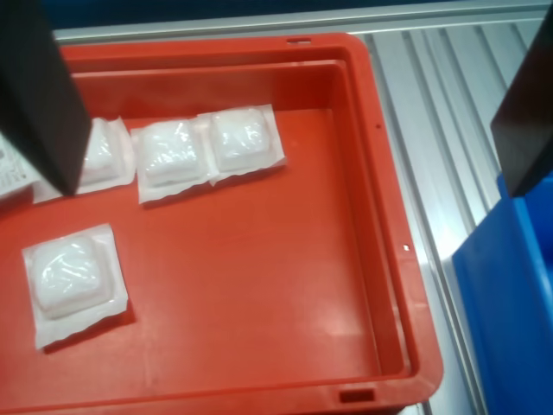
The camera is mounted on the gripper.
So how far away from us is the surface at <295, 359> in this picture?

That's 40.1 cm.

Which one is more distant from the lens: the surface at <155, 343> or the surface at <246, 22>?

The surface at <246, 22>, it's more distant.

the depth at the surface at <362, 355>?

That's 40.3 cm.

Say how far the surface at <155, 343> is from the surface at <362, 355>.

I'd say 15.7 cm.

What's the z-distance of the surface at <266, 50> from the camera?

The surface at <266, 50> sits about 44.4 cm away.

camera to the surface at <359, 248> distance pls

It's roughly 43.8 cm from the lens.

The surface at <460, 257> — depth?

The camera is 43.3 cm from the surface at <460, 257>.

